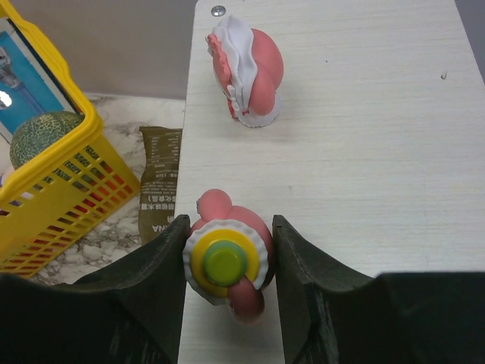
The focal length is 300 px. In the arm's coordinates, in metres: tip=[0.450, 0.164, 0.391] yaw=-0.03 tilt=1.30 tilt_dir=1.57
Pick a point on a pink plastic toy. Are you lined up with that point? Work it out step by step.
Pink plastic toy: pixel (246, 56)
Going straight down, the gripper lands at: (232, 222)
Error right in the image ~ 0.011 m
Error up in the image ~ 0.073 m
Image right, in the arm's axes = (cos(yaw), sin(yaw)) = (cos(-0.03), sin(-0.03)) = (1.000, -0.030)
Image up, in the arm's axes = (-sin(yaw), cos(yaw)) = (0.030, 1.000)
Move = error right * image right + error up * image up = 0.011 * (1.000, -0.030) + 0.073 * (0.030, 1.000) = (0.013, 0.073) m
Goal = tip + move = (0.450, 0.164) + (0.013, 0.073) = (0.463, 0.237) m
Distance to move = sqrt(0.013**2 + 0.073**2) = 0.074 m
Lined up (within 0.02 m)? 0.074 >= 0.02, so no
